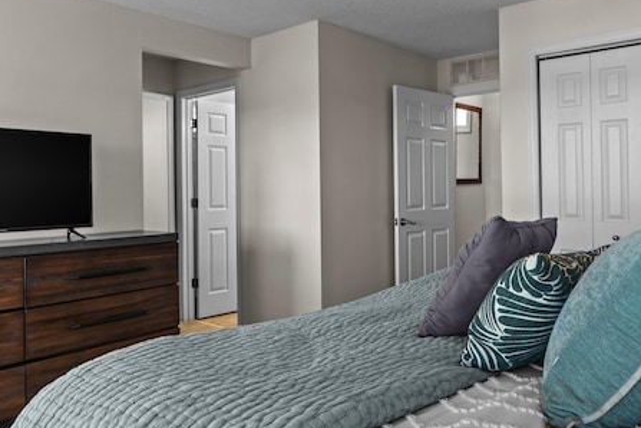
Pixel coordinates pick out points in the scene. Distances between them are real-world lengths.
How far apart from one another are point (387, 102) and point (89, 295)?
292 cm

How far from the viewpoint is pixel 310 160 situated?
4.33 m

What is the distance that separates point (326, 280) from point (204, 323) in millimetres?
1557

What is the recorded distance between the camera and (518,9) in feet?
12.9

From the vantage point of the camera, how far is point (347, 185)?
452 centimetres

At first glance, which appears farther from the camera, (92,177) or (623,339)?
(92,177)

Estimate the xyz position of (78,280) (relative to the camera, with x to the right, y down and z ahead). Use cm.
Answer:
(-129, 35, 301)

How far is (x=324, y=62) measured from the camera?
4290mm

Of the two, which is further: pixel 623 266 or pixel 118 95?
pixel 118 95

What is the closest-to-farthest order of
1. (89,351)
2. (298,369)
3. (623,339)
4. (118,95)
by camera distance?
1. (623,339)
2. (298,369)
3. (89,351)
4. (118,95)

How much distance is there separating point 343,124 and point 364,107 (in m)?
0.32

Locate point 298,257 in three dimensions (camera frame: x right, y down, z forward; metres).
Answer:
(-0.17, 0.34, 4.42)

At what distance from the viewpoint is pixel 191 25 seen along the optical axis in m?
4.22

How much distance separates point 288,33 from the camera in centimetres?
440

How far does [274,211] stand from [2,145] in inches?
83.1

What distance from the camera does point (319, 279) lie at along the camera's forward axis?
169 inches

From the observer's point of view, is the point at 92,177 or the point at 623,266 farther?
the point at 92,177

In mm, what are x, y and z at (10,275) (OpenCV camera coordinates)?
(-1501, 294, 2748)

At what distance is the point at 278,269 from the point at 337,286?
0.51m

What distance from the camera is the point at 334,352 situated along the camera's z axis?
142 centimetres

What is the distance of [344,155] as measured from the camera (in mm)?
4490

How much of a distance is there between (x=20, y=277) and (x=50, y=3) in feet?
5.75

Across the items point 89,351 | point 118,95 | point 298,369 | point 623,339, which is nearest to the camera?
point 623,339
